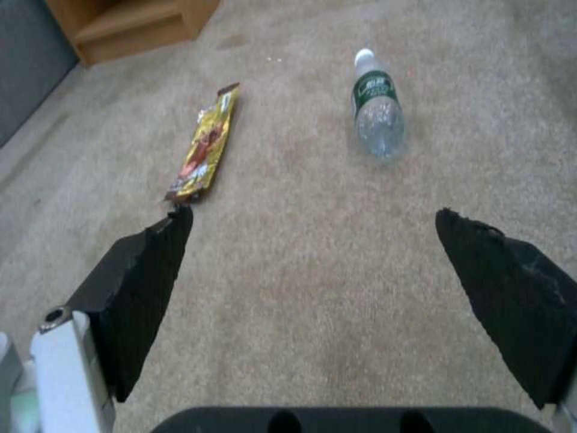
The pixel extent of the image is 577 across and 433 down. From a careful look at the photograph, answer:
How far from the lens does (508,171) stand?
323 millimetres

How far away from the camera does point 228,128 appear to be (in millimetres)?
486

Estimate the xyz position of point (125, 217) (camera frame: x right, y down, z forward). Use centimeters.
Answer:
(-25.5, -0.1, 45.6)

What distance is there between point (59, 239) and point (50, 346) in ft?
1.698

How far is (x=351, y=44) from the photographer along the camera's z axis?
56.0 centimetres

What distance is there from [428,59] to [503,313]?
46.6cm

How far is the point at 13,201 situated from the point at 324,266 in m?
0.633

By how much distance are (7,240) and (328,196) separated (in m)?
0.554

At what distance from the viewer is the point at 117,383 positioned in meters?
0.075

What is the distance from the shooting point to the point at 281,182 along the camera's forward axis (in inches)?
16.01

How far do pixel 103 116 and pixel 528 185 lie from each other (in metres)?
0.794

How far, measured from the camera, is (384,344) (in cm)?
26.1

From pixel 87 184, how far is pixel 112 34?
1.563ft

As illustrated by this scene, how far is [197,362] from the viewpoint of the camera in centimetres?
29.8

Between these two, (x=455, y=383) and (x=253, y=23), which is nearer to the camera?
(x=455, y=383)

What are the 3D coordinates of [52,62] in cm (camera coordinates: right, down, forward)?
(-70.2, -34.5, 86.4)

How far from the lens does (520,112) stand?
1.191 ft

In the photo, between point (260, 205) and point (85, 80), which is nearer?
point (260, 205)

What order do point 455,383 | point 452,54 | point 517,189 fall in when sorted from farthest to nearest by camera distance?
point 452,54 > point 517,189 > point 455,383

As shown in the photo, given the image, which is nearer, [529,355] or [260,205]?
[529,355]

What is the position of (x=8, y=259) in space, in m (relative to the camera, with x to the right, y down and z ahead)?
(-0.456, 0.050, 0.475)

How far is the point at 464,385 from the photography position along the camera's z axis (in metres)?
0.230

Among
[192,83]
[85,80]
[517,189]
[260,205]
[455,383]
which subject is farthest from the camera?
[85,80]
